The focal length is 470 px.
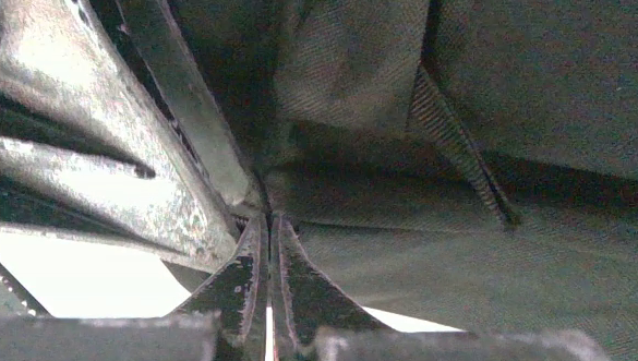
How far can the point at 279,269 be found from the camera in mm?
101

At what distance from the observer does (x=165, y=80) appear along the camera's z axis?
0.454ft

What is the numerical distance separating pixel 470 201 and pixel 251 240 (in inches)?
2.85

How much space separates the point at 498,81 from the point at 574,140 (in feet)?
0.077

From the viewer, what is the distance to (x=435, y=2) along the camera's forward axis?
12.1 cm

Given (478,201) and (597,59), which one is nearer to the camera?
(597,59)

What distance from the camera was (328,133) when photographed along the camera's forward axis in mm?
154

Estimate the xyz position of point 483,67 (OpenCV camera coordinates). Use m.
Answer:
(0.040, -0.028, 0.120)

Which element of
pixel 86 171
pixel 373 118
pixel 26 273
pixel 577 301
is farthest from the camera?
pixel 26 273

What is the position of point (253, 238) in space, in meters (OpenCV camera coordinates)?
(-0.017, 0.015, 0.122)

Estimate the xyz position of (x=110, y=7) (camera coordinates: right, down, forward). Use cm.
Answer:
(-4.3, -3.6, 9.2)

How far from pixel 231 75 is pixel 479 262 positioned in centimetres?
10.5

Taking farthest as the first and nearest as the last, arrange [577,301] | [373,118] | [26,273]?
[26,273] > [577,301] > [373,118]

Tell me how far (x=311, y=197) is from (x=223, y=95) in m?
0.048

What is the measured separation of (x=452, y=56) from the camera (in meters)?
0.122

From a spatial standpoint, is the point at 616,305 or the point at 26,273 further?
the point at 26,273

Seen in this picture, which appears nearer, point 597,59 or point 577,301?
point 597,59

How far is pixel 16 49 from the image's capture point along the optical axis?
0.094 meters

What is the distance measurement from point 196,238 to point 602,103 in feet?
0.346

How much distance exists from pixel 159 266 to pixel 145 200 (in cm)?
15.0

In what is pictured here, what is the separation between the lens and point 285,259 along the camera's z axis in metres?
0.107

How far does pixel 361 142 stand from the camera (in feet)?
0.497

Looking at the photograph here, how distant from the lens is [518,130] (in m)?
0.123
